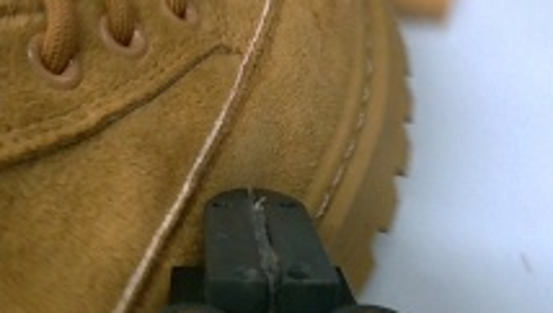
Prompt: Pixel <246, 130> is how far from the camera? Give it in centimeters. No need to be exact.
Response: Depth: 12 cm.

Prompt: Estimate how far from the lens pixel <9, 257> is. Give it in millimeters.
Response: It's about 82 mm away.

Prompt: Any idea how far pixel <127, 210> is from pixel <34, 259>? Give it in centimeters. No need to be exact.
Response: 2 cm or so.

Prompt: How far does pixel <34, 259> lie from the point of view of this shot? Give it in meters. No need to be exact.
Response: That's 0.08 m.

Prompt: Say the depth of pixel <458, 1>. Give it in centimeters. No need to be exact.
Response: 23 cm from the camera.

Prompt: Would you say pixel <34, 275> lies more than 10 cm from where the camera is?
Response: no

